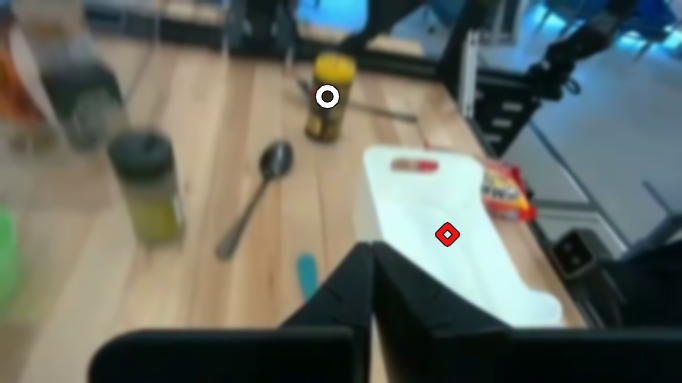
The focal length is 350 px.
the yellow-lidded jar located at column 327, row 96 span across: 0.045 m
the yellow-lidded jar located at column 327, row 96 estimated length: 0.113 m
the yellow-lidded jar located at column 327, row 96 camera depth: 0.425 m
